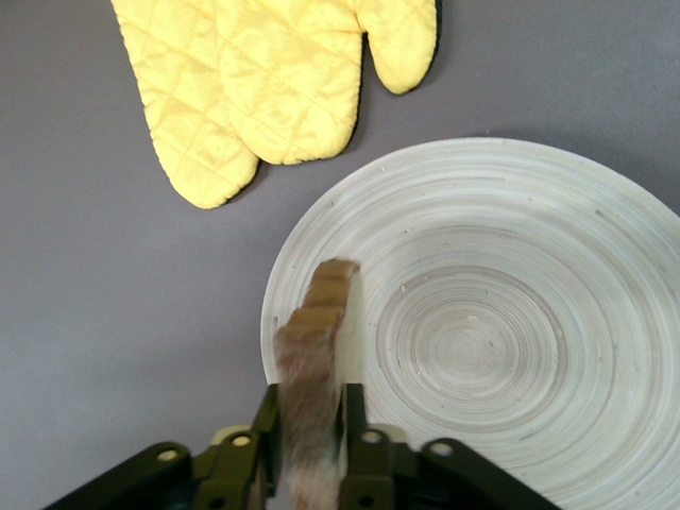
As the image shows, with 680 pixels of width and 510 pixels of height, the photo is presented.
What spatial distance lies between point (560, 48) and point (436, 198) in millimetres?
114

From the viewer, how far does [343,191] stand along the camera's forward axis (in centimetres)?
27.1

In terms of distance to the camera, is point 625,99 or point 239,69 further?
point 239,69

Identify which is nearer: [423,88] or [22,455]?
[423,88]

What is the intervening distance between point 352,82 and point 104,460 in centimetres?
51.1

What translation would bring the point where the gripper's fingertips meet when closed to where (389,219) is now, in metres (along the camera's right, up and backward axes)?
(0.042, 0.085, -0.113)

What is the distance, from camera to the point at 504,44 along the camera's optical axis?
25.4cm

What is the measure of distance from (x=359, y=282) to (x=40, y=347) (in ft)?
1.571

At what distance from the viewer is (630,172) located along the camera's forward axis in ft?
0.814

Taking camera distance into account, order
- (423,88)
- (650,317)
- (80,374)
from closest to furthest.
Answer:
(650,317), (423,88), (80,374)

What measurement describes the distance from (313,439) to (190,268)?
27.9 cm

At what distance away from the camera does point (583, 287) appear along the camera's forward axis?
24.7cm

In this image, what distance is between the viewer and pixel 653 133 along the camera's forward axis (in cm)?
23.9

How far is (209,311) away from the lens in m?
0.379

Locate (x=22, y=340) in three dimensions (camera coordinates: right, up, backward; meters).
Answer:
(-0.382, -0.100, -0.486)

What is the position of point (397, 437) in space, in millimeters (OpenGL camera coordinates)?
(18, -59, -134)

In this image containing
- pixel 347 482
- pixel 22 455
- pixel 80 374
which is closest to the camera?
pixel 347 482

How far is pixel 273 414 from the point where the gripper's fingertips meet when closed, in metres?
0.031

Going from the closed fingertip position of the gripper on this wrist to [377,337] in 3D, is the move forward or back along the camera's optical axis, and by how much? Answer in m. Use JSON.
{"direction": "forward", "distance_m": 0.145}

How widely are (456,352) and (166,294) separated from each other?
0.888 ft

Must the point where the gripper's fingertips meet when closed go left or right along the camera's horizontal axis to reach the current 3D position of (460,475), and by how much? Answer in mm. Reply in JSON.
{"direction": "right", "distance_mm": 39}

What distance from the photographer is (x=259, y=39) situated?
0.273 metres

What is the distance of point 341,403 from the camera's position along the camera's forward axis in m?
0.142

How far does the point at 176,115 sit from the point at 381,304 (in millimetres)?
217

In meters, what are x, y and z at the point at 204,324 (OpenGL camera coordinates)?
(-0.130, -0.064, -0.385)

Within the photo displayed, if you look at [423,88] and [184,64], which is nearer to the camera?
[423,88]

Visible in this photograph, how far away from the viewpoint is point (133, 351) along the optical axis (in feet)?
1.402
